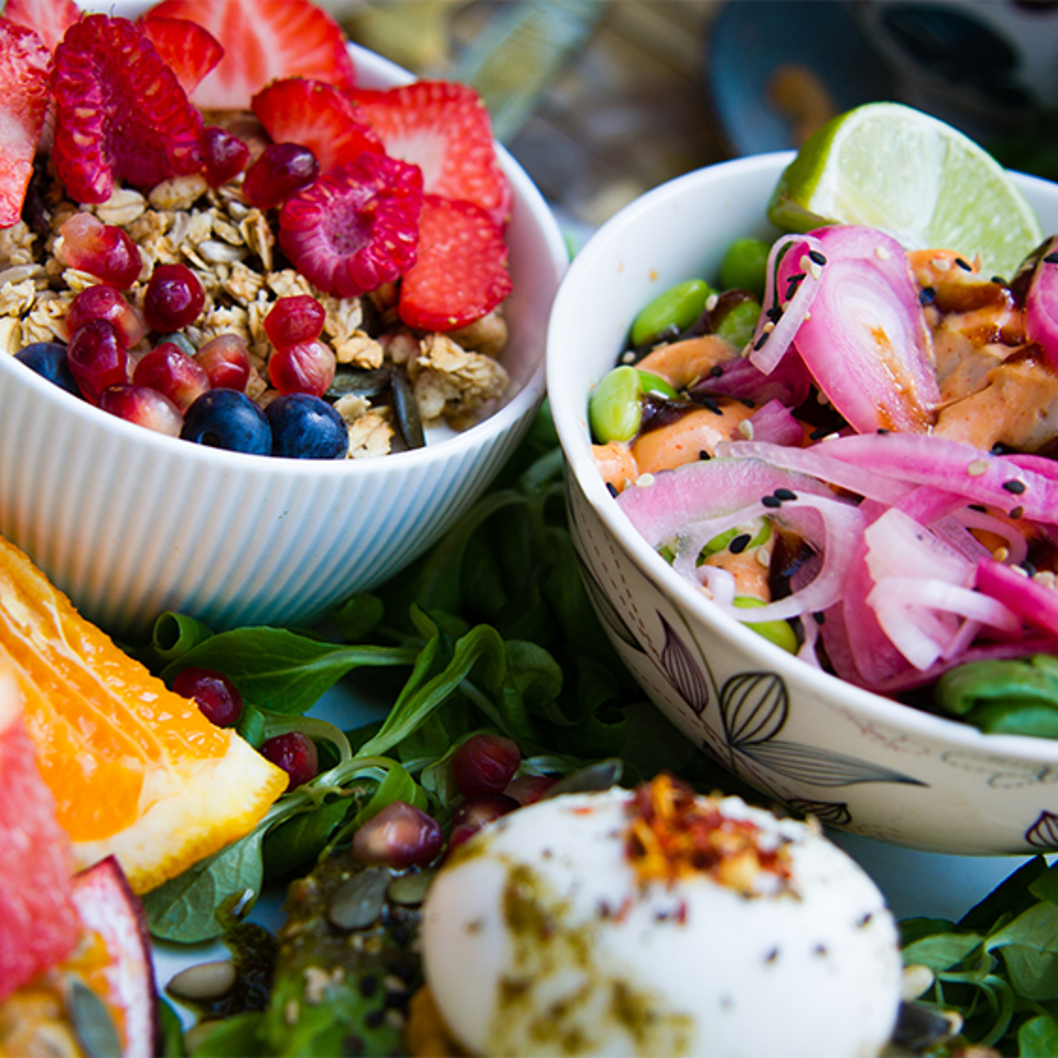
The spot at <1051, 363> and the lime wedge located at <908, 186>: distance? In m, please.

Approx. 0.046 m.

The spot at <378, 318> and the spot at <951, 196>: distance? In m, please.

Approx. 0.094 m.

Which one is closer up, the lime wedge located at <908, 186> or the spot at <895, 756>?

The spot at <895, 756>.

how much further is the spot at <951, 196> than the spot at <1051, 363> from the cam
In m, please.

Approx. 0.035 m.

